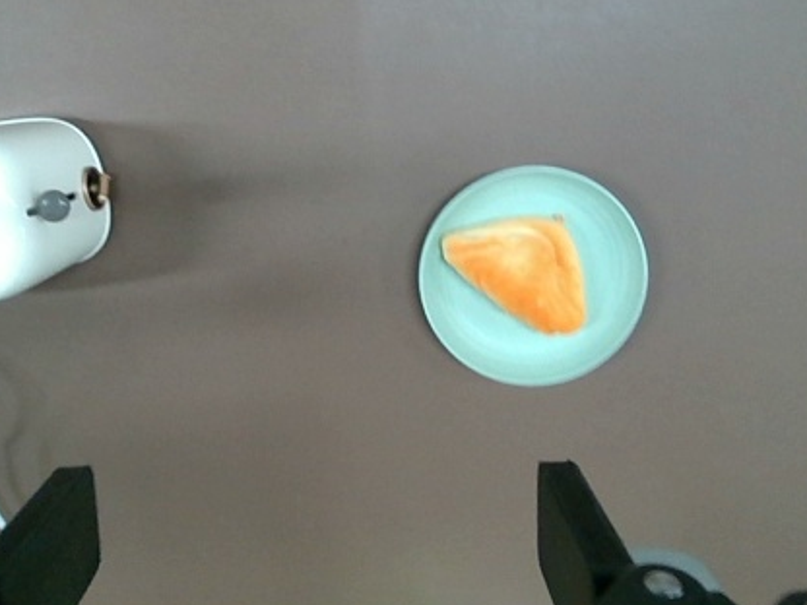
Exceeds 10 in in width: the green plate? (Y/N) N.
Report the depth value at the green plate. About 26.9 in.
